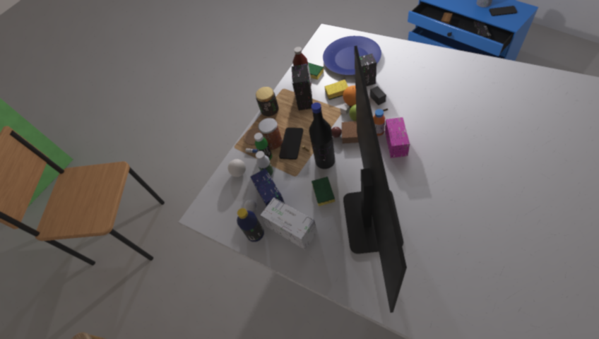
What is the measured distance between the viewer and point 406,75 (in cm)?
153.0

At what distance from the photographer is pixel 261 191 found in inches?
48.37

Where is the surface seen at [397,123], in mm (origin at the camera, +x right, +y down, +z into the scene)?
(355, -165, 1305)

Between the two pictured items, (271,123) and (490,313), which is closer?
(490,313)

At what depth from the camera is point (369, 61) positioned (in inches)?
56.73

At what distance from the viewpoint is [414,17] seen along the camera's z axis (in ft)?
7.82

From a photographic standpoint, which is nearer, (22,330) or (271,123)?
(271,123)

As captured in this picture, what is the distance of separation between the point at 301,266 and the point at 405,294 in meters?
0.32

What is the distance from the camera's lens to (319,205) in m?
1.25

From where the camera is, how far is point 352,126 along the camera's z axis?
54.35 inches

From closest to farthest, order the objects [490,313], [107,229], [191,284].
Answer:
[490,313] → [107,229] → [191,284]

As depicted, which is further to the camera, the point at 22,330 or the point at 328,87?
the point at 22,330

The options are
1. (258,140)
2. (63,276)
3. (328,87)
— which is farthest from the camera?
(63,276)

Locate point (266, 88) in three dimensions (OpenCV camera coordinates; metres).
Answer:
(-0.134, -0.330, 1.465)

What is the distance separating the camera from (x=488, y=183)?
1206 mm

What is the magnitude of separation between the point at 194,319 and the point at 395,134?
146.1 centimetres

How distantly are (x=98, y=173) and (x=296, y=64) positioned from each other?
51.50 inches

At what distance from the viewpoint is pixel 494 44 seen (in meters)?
2.12

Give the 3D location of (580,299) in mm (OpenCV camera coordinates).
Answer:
(765, 355, 980)

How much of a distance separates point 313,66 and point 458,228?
0.91 m

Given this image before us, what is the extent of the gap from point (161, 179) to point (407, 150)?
5.967ft

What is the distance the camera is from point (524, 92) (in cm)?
138.6

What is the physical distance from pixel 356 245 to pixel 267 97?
67.7 centimetres
